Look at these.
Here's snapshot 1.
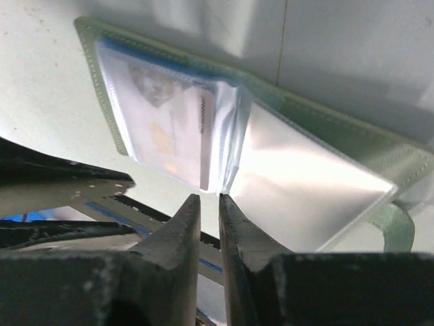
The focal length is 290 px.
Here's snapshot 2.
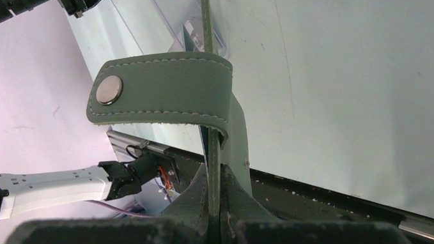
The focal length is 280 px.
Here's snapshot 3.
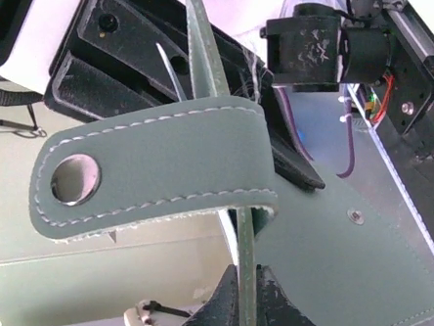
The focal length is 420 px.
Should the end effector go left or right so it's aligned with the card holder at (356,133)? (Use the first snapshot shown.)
right
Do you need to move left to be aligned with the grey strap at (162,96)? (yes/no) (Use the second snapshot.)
yes
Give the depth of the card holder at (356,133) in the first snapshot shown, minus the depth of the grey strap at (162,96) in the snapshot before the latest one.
0.021 metres
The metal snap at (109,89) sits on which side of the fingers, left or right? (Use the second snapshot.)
left
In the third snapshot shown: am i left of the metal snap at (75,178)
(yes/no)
no
